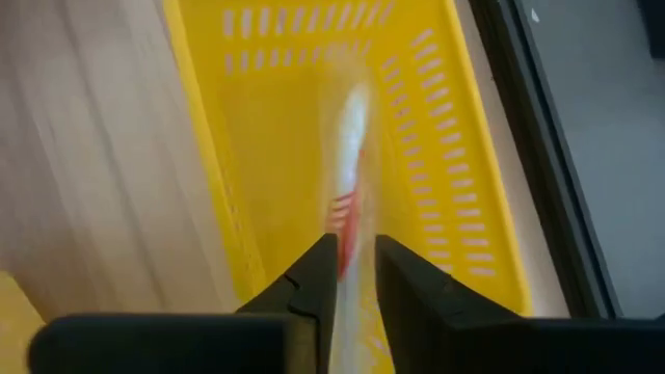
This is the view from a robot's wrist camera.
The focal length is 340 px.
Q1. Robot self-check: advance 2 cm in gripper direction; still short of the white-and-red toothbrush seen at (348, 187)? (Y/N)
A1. Y

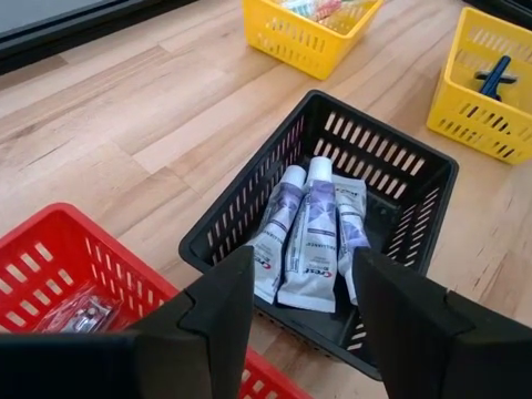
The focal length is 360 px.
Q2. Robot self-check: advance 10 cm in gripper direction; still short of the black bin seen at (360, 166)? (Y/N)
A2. Y

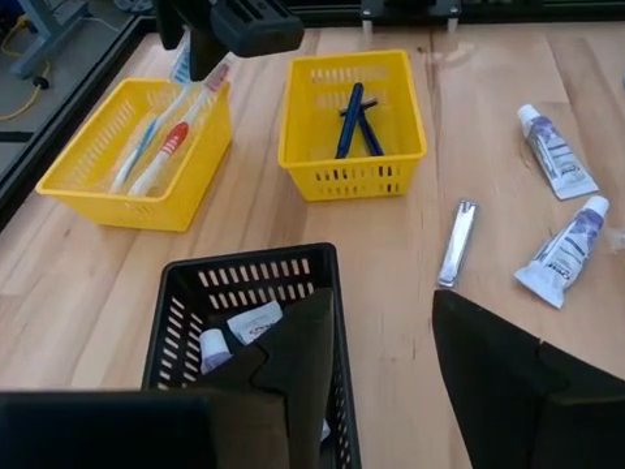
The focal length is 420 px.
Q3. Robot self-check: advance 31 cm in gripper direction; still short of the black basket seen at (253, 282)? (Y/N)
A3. N

